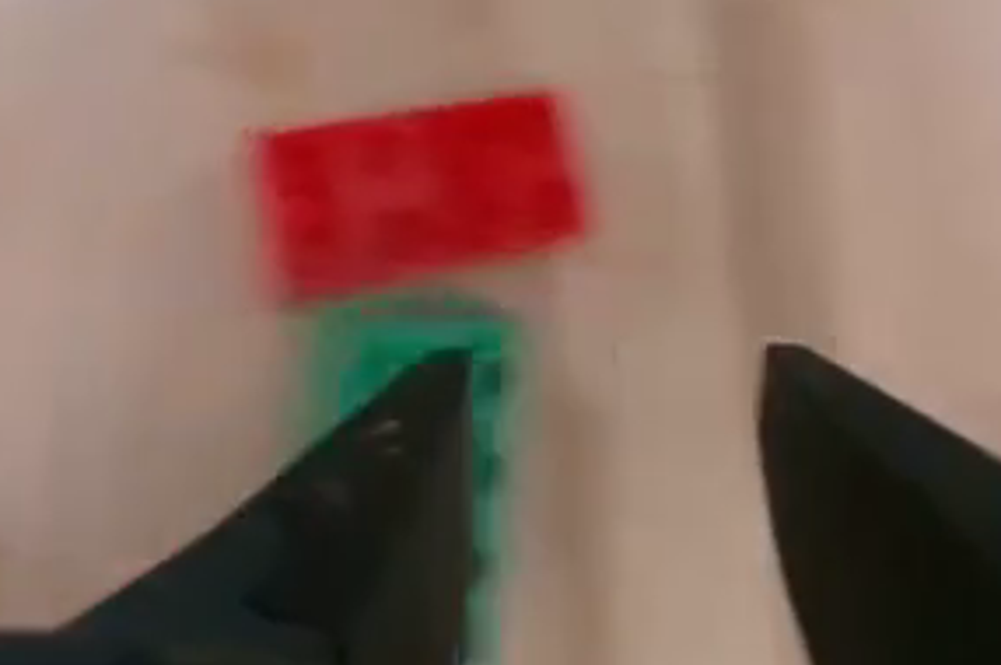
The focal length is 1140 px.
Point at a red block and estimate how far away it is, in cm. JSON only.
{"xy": [435, 190], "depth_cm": 21.6}
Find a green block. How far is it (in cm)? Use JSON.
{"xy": [379, 334], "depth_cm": 22.7}
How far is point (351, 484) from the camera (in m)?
0.077
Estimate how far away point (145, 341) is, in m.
0.215
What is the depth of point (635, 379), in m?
0.239
